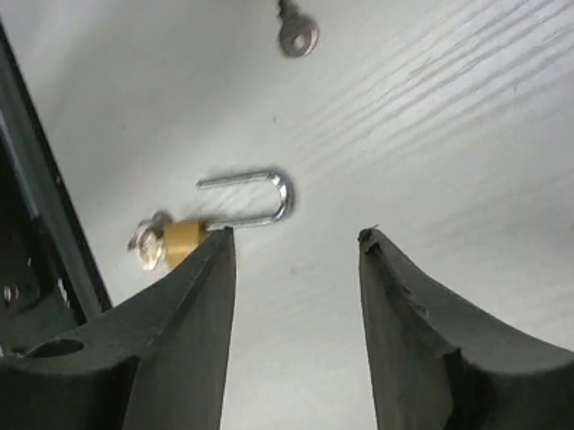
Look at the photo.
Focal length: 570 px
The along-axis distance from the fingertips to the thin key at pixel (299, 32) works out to 11.1 centimetres.
